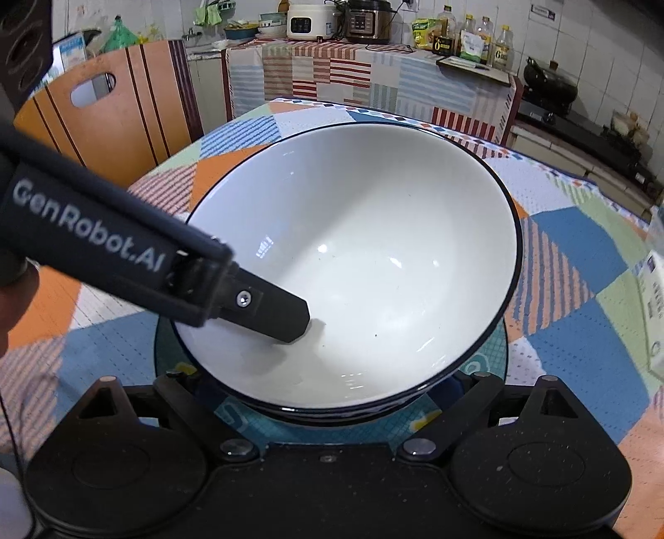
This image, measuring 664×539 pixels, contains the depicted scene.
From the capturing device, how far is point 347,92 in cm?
109.0

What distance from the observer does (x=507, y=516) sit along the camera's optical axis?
3.3cm

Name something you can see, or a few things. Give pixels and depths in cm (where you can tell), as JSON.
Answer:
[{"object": "plate", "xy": [494, 351]}, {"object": "top bowl", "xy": [353, 248], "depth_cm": 13.5}, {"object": "wooden chair", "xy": [111, 116], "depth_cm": 40.0}]

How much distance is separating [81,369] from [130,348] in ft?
0.169

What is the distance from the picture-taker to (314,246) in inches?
5.47

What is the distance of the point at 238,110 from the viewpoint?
1384 mm

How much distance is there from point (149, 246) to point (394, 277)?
90mm

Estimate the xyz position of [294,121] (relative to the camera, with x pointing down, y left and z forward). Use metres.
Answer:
(-0.266, 0.054, 0.439)

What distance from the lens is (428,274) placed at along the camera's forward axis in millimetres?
113

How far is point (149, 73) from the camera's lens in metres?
0.411

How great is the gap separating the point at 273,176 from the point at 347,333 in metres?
0.074

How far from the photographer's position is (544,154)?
0.864 metres

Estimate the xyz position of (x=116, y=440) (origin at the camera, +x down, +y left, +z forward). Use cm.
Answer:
(3.2, 4.5, 4.9)

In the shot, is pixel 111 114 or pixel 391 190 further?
pixel 111 114

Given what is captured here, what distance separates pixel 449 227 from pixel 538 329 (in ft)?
0.546

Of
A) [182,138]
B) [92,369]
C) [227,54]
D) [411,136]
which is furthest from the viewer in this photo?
[227,54]

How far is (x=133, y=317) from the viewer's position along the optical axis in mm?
216

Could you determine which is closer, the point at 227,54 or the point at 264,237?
the point at 264,237
